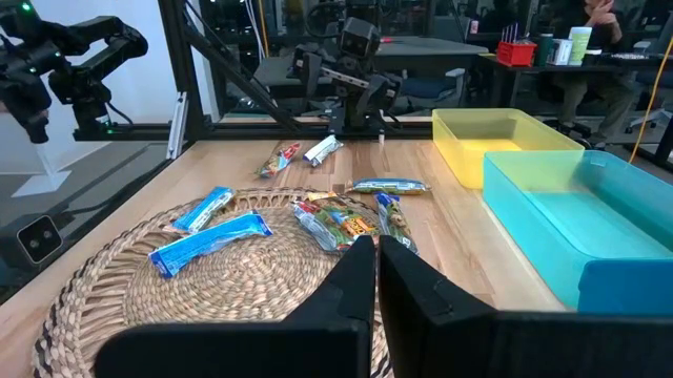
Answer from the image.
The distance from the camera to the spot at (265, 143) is 747 mm.
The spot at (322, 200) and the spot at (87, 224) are 323 mm apart.
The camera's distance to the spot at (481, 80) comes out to 2606 mm.
